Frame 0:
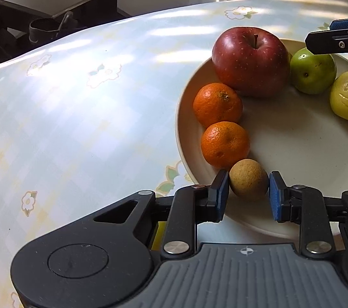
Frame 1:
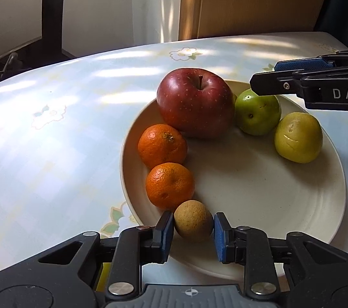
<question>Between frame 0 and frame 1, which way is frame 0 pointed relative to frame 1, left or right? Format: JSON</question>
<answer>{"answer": "left"}</answer>
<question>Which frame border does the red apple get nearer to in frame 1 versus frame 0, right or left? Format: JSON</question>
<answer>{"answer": "left"}</answer>
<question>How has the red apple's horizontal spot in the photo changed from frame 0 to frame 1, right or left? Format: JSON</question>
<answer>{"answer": "left"}</answer>
